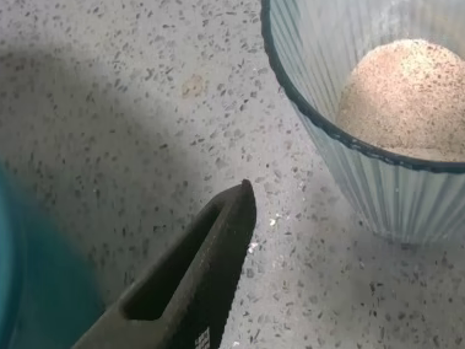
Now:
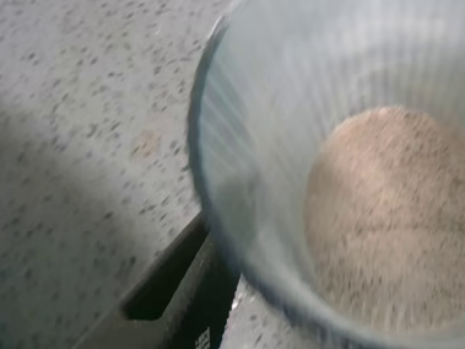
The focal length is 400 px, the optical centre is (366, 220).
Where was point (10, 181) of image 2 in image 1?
[81, 116]
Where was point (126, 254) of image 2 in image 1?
[180, 179]
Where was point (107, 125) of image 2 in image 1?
[162, 70]
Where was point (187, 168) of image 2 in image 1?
[231, 107]
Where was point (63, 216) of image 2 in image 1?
[126, 146]
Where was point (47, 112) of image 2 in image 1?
[110, 58]
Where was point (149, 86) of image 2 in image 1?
[198, 37]
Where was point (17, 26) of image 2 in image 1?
out of view
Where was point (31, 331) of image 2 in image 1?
[101, 239]
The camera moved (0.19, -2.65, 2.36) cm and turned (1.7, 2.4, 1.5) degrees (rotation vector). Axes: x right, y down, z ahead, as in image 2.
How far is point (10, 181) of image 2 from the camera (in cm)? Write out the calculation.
Same point in image 1: (81, 116)
Lens distortion: too large to triangulate
Estimated depth ≈ 18.0 cm
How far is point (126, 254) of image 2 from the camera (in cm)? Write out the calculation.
Same point in image 1: (180, 179)
Lens distortion: small
Without the rotation = (180, 179) rotated by (-1.7, -2.4, -1.5) degrees = (159, 195)
Parallax in y = 195 - 254 = -59 px
Pixels from centre = 195 - 220 = -25 px
Depth = (focal length * move down - pixels from centre * move ahead) / parallax = (400 * (-2.65) - (-25) * 2.36) / (-59) = (-1060 - (-59)) / (-59) = -1001 / (-59) = 17.0 cm
